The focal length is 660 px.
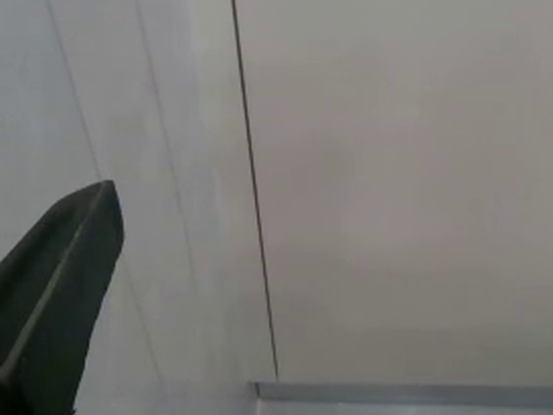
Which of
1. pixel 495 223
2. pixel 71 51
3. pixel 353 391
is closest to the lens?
pixel 71 51

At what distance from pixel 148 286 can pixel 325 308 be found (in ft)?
0.996

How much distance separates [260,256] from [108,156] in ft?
1.013

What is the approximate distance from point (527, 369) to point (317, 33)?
0.461 meters

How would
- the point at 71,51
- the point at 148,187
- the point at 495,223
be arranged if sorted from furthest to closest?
the point at 495,223 > the point at 148,187 > the point at 71,51

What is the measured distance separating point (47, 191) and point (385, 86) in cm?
31.7

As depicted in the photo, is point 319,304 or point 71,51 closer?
point 71,51

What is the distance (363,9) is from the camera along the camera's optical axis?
48.1 centimetres

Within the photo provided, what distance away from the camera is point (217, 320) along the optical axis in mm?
579

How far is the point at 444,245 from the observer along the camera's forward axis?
0.603 metres

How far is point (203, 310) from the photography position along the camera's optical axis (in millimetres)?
529

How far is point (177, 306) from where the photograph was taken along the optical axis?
455mm

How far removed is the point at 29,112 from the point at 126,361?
0.154m

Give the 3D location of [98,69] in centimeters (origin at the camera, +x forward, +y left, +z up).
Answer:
(32.2, 8.4, 6.5)

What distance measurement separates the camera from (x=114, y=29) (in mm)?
345

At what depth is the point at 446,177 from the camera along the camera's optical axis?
0.564 meters

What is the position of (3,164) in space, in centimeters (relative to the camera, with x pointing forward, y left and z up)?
(23.7, 9.5, 1.5)

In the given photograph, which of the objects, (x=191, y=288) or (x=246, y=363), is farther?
(x=246, y=363)

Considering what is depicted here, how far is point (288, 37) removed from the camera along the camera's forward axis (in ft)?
1.628

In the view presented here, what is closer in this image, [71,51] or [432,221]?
[71,51]

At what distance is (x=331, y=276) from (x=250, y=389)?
0.196 m

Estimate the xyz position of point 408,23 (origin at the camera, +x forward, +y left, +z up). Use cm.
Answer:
(48.5, -9.7, 13.6)

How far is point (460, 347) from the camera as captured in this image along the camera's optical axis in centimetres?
70.0
